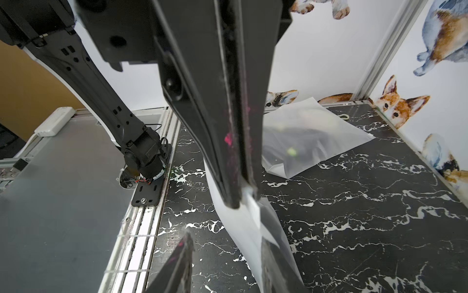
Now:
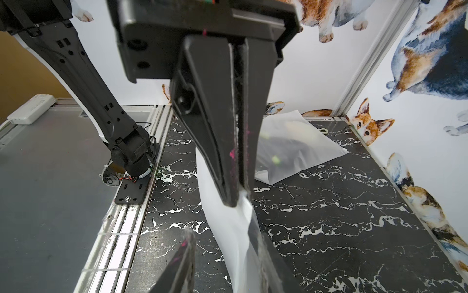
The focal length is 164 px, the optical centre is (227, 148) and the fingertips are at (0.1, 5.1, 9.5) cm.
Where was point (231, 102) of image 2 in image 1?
[221, 68]
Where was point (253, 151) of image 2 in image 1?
[257, 135]
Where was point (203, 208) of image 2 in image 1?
[215, 207]
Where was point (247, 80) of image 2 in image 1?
[242, 38]
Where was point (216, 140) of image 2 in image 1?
[206, 122]
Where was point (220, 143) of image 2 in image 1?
[211, 125]
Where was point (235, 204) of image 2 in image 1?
[238, 203]
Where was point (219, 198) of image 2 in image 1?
[220, 196]
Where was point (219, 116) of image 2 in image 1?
[207, 90]
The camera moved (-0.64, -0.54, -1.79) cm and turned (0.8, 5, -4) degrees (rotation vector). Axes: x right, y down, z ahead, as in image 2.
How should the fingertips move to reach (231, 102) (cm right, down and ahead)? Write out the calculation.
In image 1: (221, 68)
Lens distortion: small
Corrected for the turn = (221, 68) rotated by (-0.8, -5, 4) degrees = (212, 70)
Shift in y = 70 - 102 = -32 px
Pixels from centre = 70 - 148 = -78 px
Depth = (focal length * move down - pixels from centre * move ahead) / shift = (164 * (-0.54) - (-78) * (-1.79)) / (-32) = (-88.56 - 139.62) / (-32) = -228.18 / (-32) = 7.1 cm
Right of the camera = (x - centre x) * depth / focal length = (231 - 227) * 7.1 / 164 = 0.2 cm
Down from the camera = (y - centre y) * depth / focal length = (102 - 148) * 7.1 / 164 = -2.0 cm
From the fingertips = (right, down, depth) - fingertips = (0.2, -2.0, 7.1) - (0.1, 5.1, 9.5) = (0.1, -7.1, -2.4) cm
Between the fingers? no
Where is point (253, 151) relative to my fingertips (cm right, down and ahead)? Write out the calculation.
In image 1: (257, 135)
Lens distortion: small
Corrected for the turn = (257, 135) rotated by (-0.8, -5, 4) degrees = (243, 139)
Shift in y = 139 - 151 = -12 px
Pixels from centre = 139 - 148 = -9 px
Depth = (focal length * move down - pixels from centre * move ahead) / shift = (164 * (-0.54) - (-9) * (-1.79)) / (-12) = (-88.56 - 16.11) / (-12) = -104.67 / (-12) = 8.7 cm
Right of the camera = (x - centre x) * depth / focal length = (253 - 227) * 8.7 / 164 = 1.4 cm
Down from the camera = (y - centre y) * depth / focal length = (151 - 148) * 8.7 / 164 = 0.2 cm
From the fingertips = (right, down, depth) - fingertips = (1.4, 0.2, 8.7) - (0.1, 5.1, 9.5) = (1.3, -4.9, -0.8) cm
Between the fingers? no
